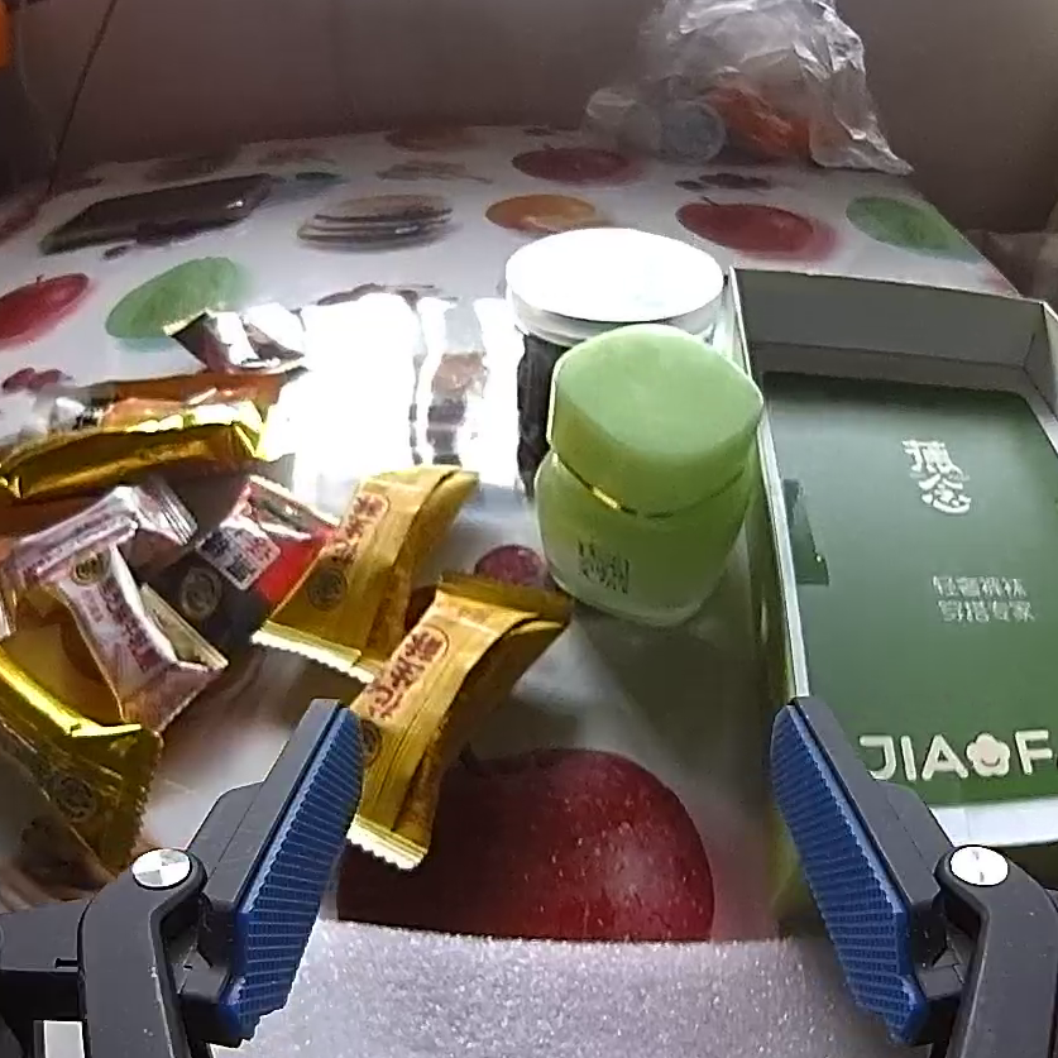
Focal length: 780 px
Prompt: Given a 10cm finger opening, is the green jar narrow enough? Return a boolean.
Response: true

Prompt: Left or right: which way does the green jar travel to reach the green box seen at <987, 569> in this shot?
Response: right

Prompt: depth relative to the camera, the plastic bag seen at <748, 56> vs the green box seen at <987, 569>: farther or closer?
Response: farther

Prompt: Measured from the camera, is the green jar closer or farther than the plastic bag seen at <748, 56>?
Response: closer

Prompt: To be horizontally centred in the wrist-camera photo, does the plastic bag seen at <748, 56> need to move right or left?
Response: left

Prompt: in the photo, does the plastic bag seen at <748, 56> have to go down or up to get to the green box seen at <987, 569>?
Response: down

